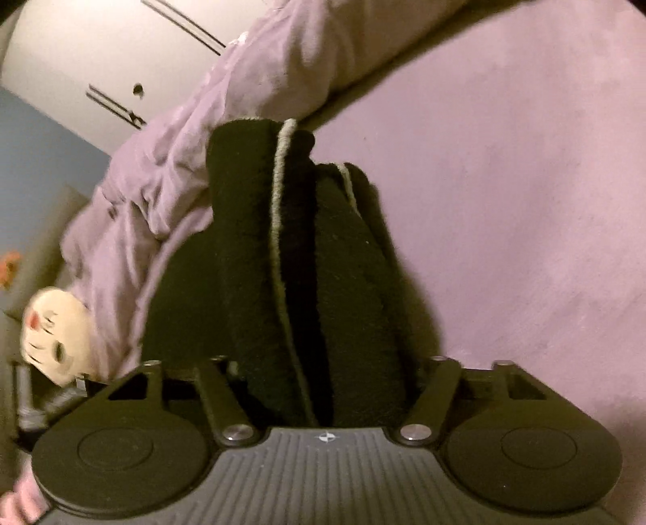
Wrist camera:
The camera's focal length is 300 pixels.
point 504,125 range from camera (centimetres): 14.9
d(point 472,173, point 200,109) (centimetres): 34.7
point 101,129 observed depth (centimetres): 157.1
